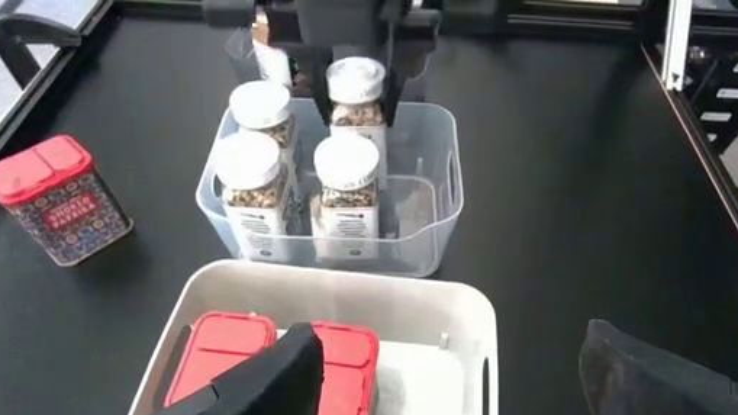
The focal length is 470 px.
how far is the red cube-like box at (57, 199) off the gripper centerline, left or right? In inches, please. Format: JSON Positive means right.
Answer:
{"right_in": -10.8}
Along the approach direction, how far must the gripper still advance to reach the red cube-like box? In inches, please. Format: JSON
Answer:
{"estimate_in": 9.7}
